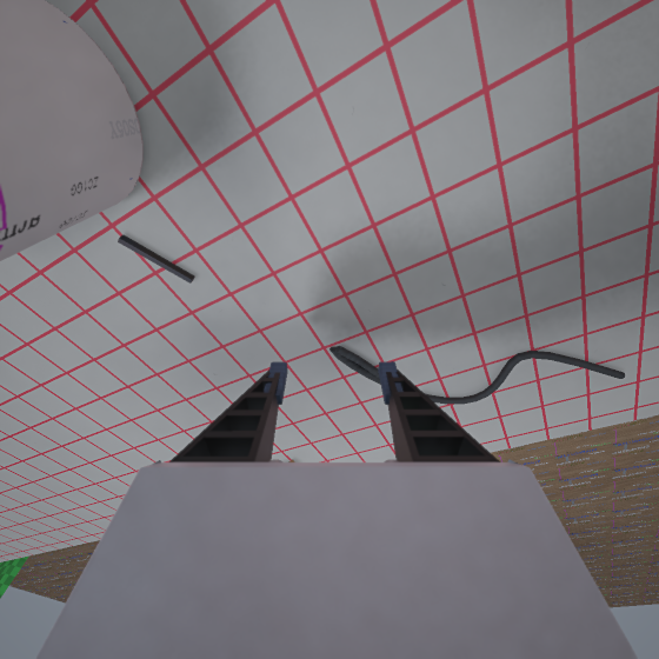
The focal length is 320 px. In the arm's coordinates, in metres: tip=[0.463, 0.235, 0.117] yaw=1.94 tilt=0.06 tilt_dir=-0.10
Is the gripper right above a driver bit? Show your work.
Driver bit: pixel (155, 258)
Where the gripper would land: (334, 325)
Gap right in the picture ≈ -0.092 m
Gap up in the picture ≈ 0.045 m
Picture right, in the arm's axes = (cos(yaw), sin(yaw)) = (cos(1.94), sin(1.94)) = (-0.361, 0.933)
Picture up, in the arm's axes = (-sin(yaw), cos(yaw)) = (-0.933, -0.361)
Move = gap right × picture right + gap up × picture up = -0.092 × (-0.361, 0.933) + 0.045 × (-0.933, -0.361) = (-0.009, -0.102) m
Goal = tip + move = (0.463, 0.235) + (-0.009, -0.102) = (0.454, 0.133) m
Distance to move = √((-0.009)² + (-0.102)²) = 0.102 m
Lined up (within 0.02 m)? 0.102 ≥ 0.02, so no
